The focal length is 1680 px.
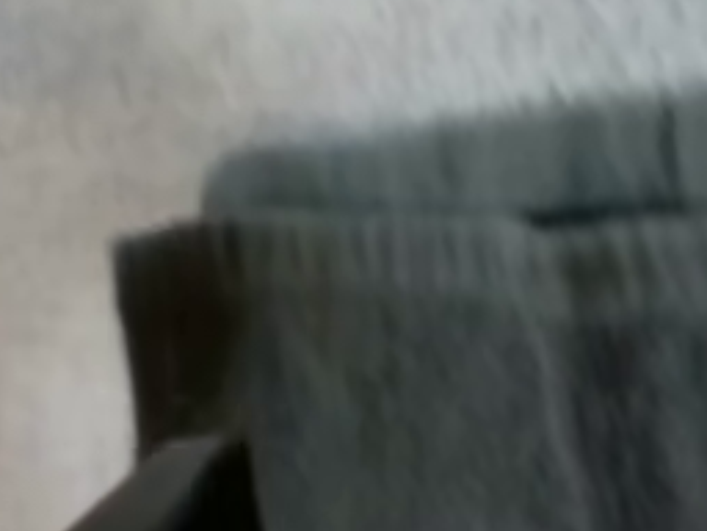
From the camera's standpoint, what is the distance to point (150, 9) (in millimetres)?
366

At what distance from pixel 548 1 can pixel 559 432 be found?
0.067 metres

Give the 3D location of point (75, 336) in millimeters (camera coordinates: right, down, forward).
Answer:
(-65, 16, 411)

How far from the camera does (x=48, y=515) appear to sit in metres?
0.435

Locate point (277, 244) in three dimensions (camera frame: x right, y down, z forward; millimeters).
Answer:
(-15, -4, 333)

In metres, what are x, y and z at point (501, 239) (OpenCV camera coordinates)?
(0.024, -0.004, 0.271)

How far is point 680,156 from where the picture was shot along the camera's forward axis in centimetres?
23.4

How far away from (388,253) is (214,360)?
2.63 inches

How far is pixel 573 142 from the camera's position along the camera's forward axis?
9.94 inches

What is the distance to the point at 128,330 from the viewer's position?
15.19 inches

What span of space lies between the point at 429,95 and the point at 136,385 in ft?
0.427

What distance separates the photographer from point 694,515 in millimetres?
236

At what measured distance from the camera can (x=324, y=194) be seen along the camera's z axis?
31.8cm

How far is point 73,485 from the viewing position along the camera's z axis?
0.420 metres

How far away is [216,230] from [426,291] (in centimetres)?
7.5

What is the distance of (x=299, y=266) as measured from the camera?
1.071 ft
